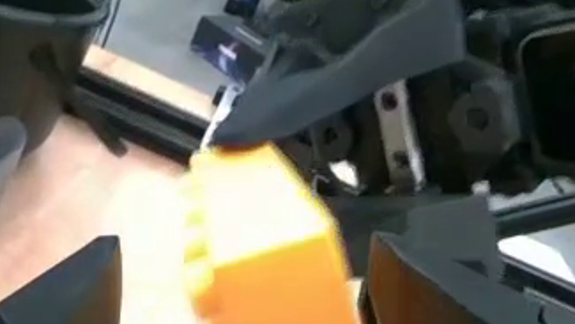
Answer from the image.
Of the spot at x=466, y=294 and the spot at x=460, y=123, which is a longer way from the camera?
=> The spot at x=460, y=123
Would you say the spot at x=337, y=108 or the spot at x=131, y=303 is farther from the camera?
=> The spot at x=131, y=303
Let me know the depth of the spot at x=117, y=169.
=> 46.5 centimetres
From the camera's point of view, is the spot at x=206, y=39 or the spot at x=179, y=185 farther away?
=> The spot at x=206, y=39
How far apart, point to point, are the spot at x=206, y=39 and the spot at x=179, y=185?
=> 283.9 centimetres
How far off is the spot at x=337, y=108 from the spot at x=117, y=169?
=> 35.2 centimetres
